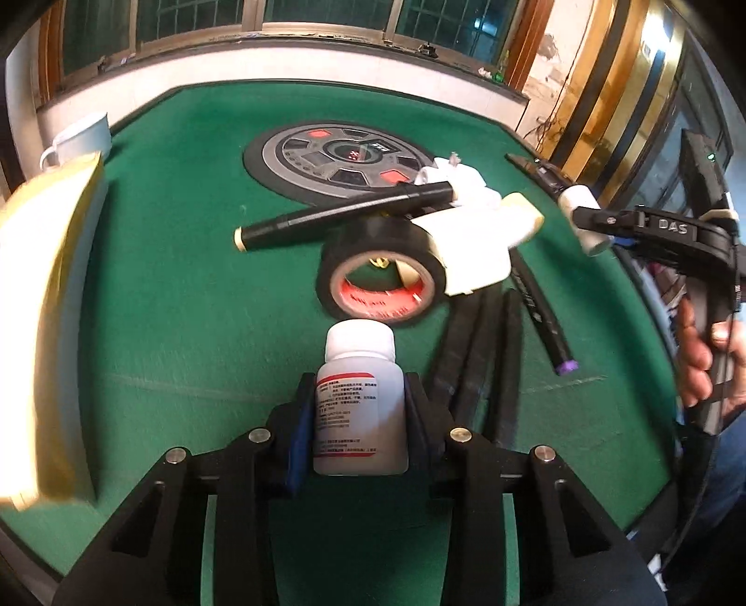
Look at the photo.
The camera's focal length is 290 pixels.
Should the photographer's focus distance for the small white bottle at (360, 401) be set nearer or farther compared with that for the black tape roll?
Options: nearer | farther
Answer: nearer
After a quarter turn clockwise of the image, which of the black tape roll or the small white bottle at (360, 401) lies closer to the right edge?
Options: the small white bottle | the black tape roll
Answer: the black tape roll
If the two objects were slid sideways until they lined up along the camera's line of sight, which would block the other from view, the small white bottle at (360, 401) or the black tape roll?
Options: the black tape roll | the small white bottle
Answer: the small white bottle
